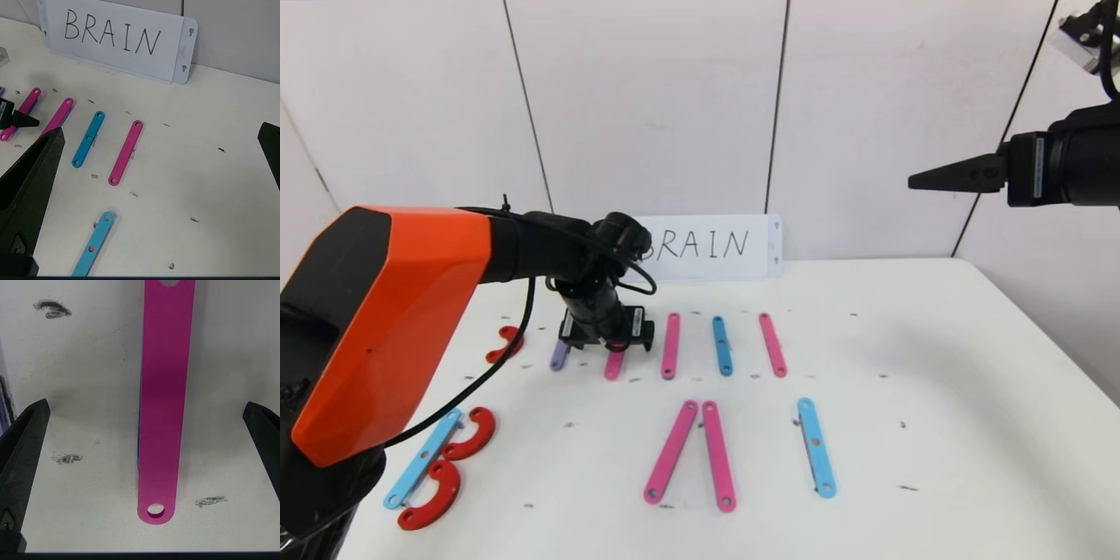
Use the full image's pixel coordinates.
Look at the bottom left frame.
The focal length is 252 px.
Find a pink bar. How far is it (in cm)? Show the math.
Location: (164, 396)
Endpoints: (140, 401), (184, 403)
Size in pixels = sqrt((184 - 140)^2 + (403 - 401)^2) = 44 px
Physical size ≈ 2.0 cm
Distance = focal length * physical size / size in pixels = 252 * 2.0 / 44 = 11.5 cm
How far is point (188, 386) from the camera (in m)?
0.125
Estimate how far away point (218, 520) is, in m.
0.151
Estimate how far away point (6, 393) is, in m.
0.127
